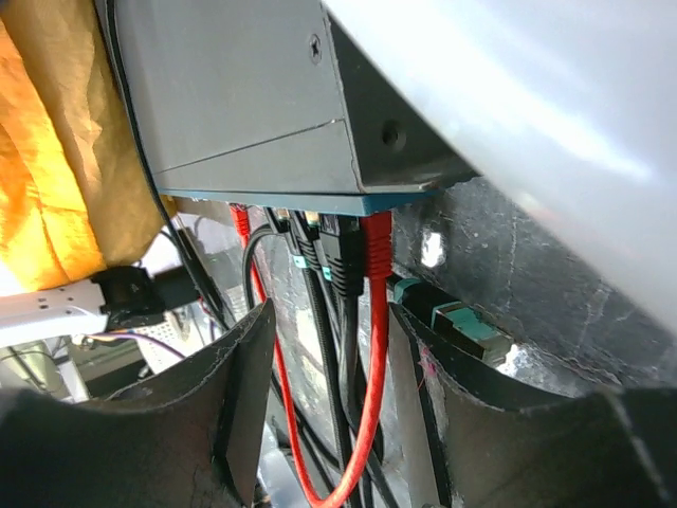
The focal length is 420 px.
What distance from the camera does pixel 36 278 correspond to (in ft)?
1.675

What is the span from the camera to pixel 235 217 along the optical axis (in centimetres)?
31.7

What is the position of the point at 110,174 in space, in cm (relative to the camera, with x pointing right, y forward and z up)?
(-27.6, 50.1, 9.9)

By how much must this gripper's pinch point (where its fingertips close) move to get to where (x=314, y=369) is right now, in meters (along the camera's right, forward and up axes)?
(-0.014, 0.154, -0.063)

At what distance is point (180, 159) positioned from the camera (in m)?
0.246

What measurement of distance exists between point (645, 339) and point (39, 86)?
0.505 metres

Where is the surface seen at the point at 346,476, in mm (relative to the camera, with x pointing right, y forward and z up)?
(4, 176, -95)

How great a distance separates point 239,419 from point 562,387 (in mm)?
86

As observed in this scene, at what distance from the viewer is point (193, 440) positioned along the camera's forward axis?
64mm

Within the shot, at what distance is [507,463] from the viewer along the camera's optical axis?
2.16 inches

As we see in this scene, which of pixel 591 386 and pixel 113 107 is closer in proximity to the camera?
pixel 591 386

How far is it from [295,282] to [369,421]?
0.132 metres

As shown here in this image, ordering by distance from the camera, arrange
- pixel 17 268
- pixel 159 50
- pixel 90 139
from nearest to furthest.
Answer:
pixel 159 50 < pixel 90 139 < pixel 17 268

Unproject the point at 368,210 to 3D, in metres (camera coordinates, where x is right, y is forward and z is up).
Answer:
(0.007, 0.089, 0.010)

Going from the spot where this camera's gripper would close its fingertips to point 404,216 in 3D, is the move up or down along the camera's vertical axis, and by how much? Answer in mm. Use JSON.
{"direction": "up", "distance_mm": 35}

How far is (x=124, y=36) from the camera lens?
284 mm

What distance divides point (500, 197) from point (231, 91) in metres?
0.090

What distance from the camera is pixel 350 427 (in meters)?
0.184

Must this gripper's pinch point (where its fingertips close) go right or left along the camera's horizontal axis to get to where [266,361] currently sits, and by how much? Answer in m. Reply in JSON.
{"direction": "left", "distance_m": 0.020}

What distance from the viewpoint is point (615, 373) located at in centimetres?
9.8

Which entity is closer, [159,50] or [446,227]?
[446,227]

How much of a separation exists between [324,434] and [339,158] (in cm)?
30.7

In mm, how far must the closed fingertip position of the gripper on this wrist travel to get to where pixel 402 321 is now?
33

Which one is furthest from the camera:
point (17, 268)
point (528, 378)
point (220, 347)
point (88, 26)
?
point (17, 268)

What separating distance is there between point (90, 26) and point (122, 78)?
10.3cm

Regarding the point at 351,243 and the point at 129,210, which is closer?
the point at 351,243

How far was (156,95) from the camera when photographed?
0.831 feet
